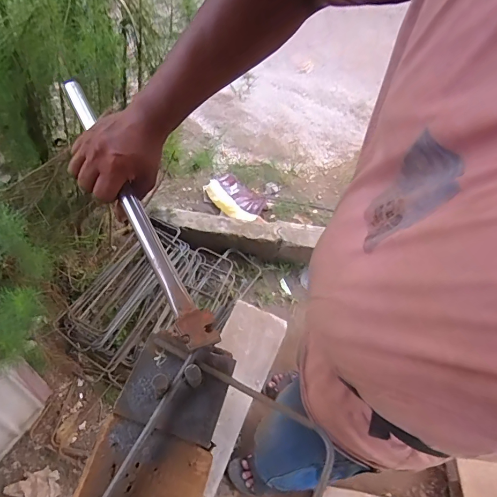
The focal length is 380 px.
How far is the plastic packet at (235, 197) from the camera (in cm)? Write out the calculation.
Endpoints: (208, 182), (260, 219)
Actual span ≈ 28.4 cm
Span in the image = √((260 - 208)² + (219 - 182)²) = 64 px
Distance = focal length × actual span / span in the image = 380 × 28.4 / 64 = 168.6 cm
